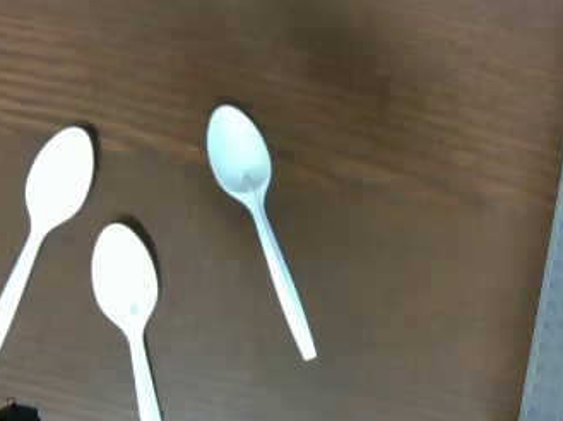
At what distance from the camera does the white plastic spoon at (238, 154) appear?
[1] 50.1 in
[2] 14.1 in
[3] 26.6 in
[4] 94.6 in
[2]
